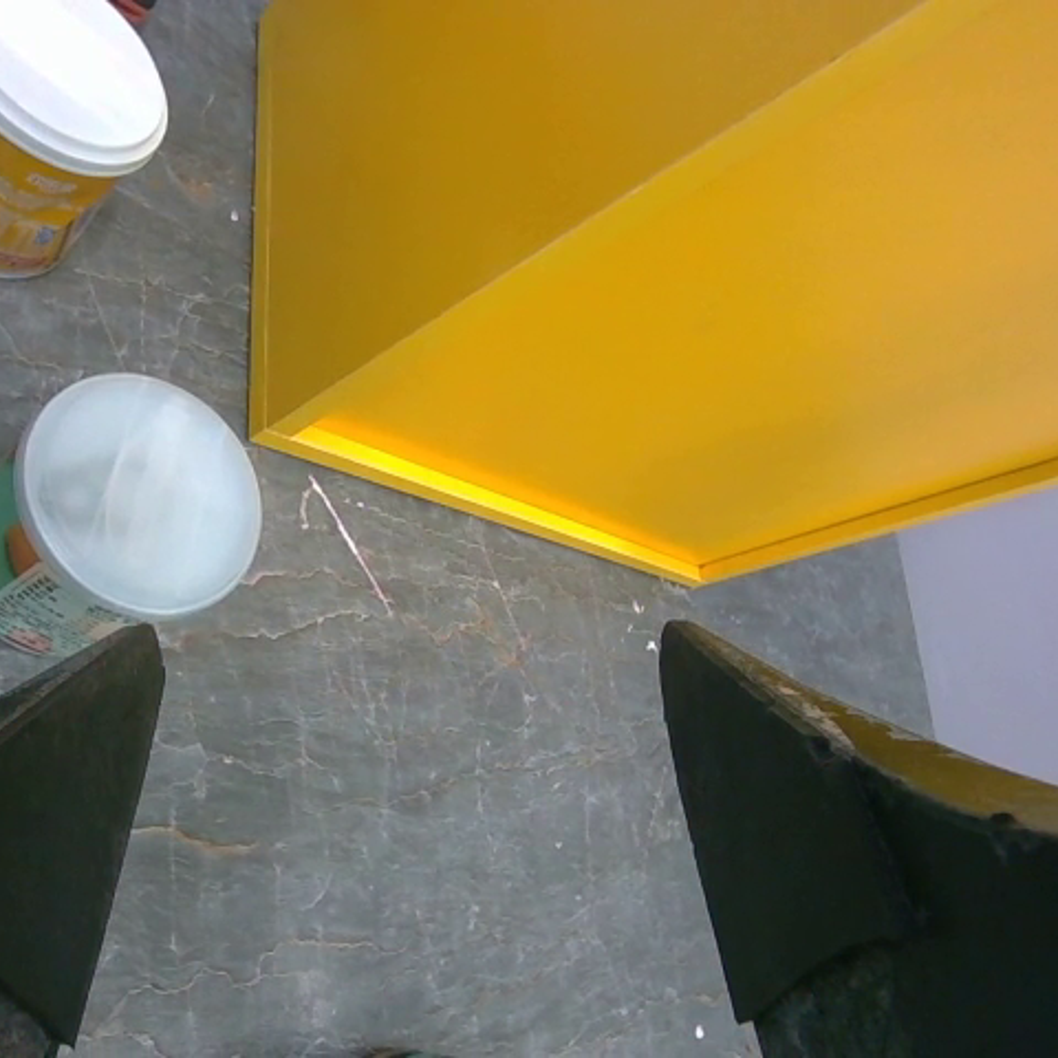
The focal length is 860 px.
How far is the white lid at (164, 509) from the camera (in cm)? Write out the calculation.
True size ≈ 6.7 cm
Opposite edges: (29, 427), (251, 562)
Apparent size = √((251 − 29)² + (562 − 427)²) = 260 px
Depth = focal length × true size ÷ apparent size = 860 × 6.7 ÷ 260 = 22.2 cm
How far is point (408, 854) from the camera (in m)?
0.340
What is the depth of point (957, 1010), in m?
0.068
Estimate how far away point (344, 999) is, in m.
0.300
